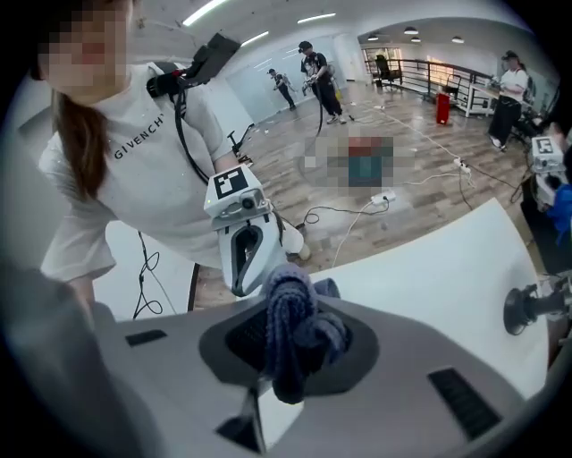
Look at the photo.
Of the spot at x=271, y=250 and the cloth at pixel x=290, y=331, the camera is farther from the spot at x=271, y=250.
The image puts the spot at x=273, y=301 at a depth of seven centimetres.
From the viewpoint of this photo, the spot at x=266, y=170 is two hundred fifteen centimetres away.
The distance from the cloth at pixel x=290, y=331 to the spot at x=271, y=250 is ten centimetres.
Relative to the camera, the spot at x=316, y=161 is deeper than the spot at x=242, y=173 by one hundred fifty-five centimetres.
